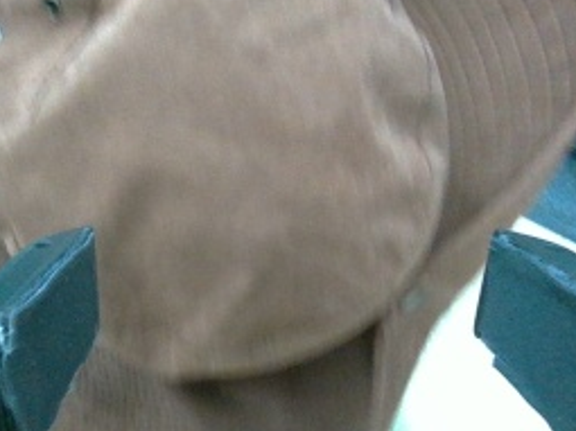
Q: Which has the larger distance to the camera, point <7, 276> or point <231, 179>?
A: point <231, 179>
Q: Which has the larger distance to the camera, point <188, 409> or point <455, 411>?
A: point <455, 411>
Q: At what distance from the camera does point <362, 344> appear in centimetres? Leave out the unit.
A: 17.1
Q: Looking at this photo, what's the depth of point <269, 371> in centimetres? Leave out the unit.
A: 17.1
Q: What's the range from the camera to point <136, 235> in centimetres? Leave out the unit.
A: 16.0
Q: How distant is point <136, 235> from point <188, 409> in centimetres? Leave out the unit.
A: 6.5
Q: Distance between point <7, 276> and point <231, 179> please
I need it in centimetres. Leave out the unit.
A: 9.2
